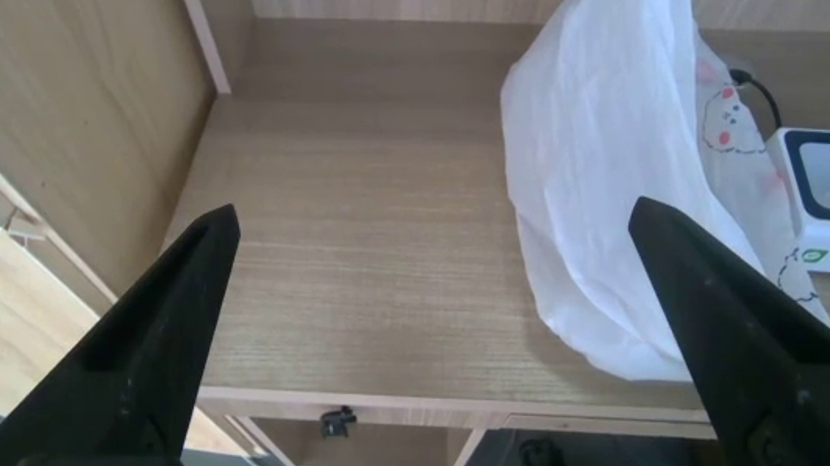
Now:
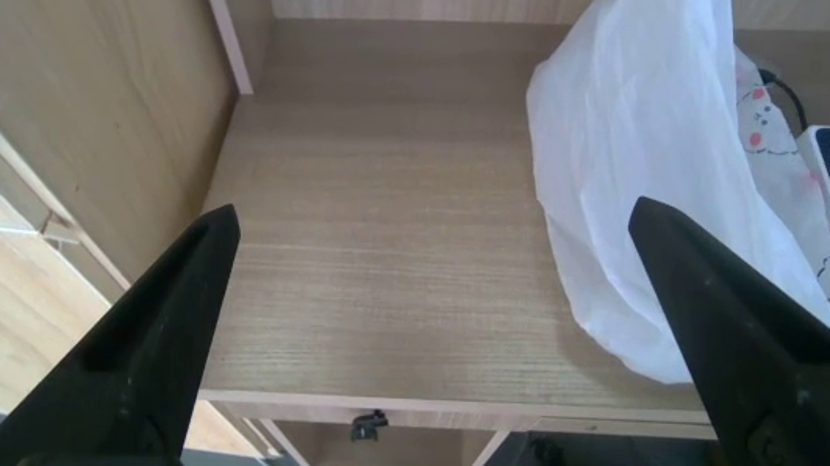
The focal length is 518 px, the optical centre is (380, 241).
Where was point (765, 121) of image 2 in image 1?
[733, 120]
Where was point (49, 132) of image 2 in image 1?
[12, 129]
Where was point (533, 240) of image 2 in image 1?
[504, 238]
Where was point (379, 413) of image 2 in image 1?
[346, 409]
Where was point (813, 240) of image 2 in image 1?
[775, 239]
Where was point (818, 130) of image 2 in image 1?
[787, 132]
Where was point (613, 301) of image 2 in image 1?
[576, 298]
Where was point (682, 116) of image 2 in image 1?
[640, 114]
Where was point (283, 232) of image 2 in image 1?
[255, 229]
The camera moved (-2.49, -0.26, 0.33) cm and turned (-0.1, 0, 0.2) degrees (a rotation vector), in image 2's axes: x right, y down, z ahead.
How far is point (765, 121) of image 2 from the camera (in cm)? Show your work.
Match in image 1: (733, 120)
Lens distortion: small
Corrected for the turn = (733, 120) rotated by (0.1, 0, -0.2) degrees = (733, 118)
Shift in x = 733 − 765 = -32 px
Pixels from centre = 733 − 380 = 353 px
Depth = (focal length × move right − pixels from centre × move ahead) / shift = (518 × (-2.49) − 353 × 0.33) / (-32) = (-1289.82 − 116.49) / (-32) = -1406.31 / (-32) = 43.9 cm
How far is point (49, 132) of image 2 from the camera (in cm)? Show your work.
Match in image 1: (12, 129)
Lens distortion: small
Corrected for the turn = (12, 129) rotated by (0.1, 0, -0.2) degrees = (11, 129)
Shift in x = 11 − 49 = -38 px
Pixels from centre = 11 − 380 = -369 px
Depth = (focal length × move right − pixels from centre × move ahead) / shift = (518 × (-2.49) − (-369) × 0.33) / (-38) = (-1289.82 − (-121.77)) / (-38) = -1168.05 / (-38) = 30.7 cm
